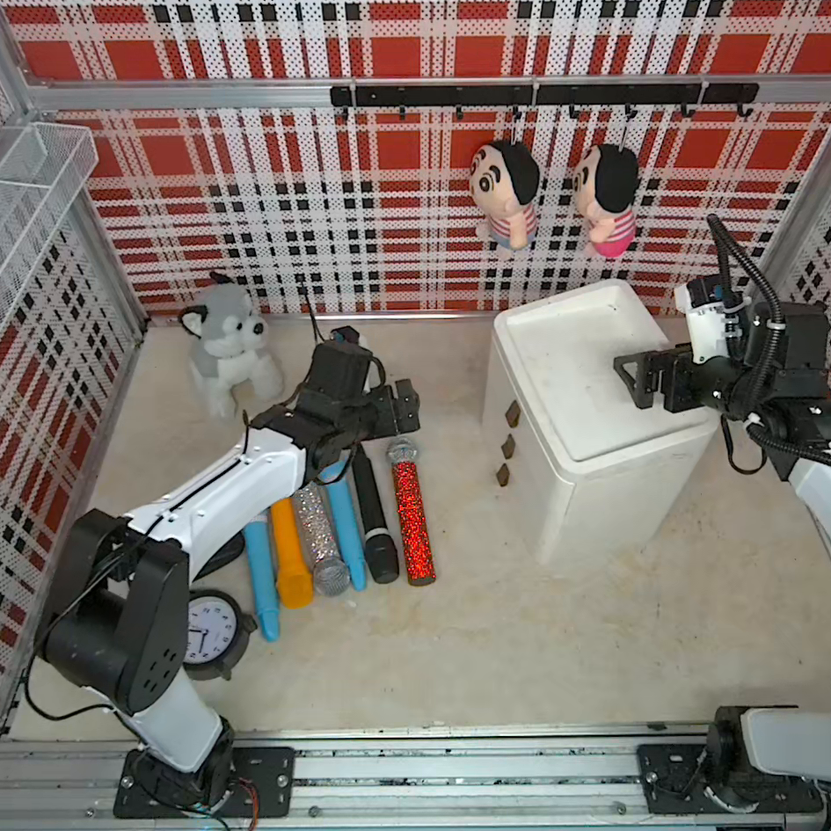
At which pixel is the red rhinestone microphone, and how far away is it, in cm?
(414, 532), 92.5 cm
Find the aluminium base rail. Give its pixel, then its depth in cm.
(608, 804), 74.1 cm
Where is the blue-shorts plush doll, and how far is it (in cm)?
(505, 178), 92.8 cm
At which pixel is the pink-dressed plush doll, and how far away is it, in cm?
(606, 176), 95.5 cm
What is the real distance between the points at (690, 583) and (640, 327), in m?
0.370
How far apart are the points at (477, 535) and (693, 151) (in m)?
0.695
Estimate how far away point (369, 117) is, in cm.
97.1
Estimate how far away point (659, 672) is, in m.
0.832
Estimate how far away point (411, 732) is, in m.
0.806
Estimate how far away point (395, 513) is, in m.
0.964
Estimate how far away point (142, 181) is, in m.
1.046
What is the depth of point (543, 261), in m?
1.213
